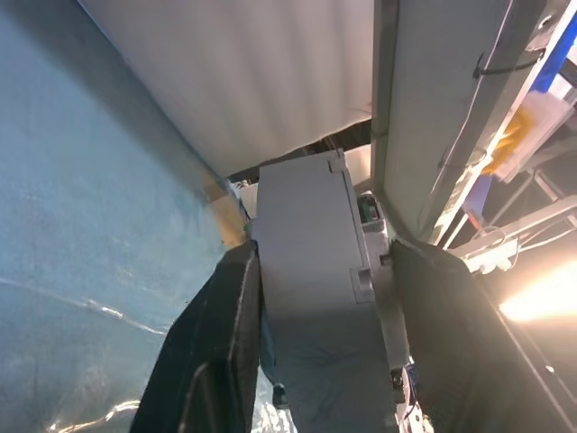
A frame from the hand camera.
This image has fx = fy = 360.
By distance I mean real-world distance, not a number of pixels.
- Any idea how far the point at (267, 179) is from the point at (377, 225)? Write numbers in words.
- Four centimetres
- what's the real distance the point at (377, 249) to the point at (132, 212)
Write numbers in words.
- Thirty-three centimetres
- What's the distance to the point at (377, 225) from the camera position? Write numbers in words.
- Ten centimetres
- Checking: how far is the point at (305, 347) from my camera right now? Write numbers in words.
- Nine centimetres
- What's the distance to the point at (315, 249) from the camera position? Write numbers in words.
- Ten centimetres
